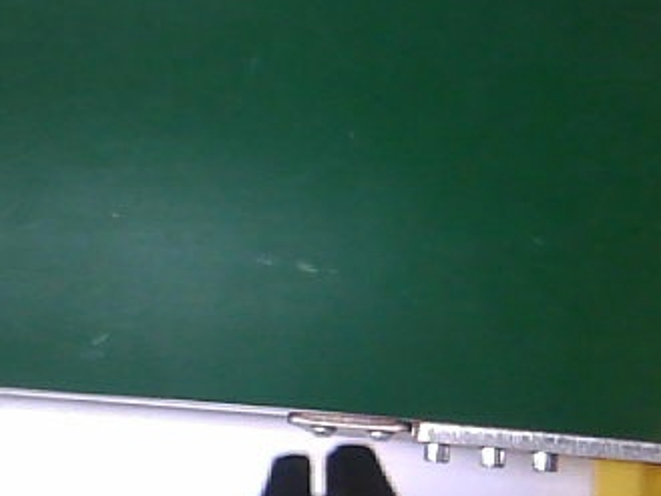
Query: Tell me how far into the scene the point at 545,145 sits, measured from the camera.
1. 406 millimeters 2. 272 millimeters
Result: 2.
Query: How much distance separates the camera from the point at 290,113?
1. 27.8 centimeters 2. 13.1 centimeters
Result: 1.
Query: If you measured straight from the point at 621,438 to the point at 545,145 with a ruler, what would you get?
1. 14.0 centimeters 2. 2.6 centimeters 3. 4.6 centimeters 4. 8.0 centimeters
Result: 4.
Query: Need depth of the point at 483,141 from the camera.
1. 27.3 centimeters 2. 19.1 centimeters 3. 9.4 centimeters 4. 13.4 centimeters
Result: 1.
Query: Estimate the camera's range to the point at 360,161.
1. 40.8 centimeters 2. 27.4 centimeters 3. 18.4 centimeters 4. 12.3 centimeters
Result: 2.
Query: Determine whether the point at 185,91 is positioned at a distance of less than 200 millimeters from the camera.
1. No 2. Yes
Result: 1.
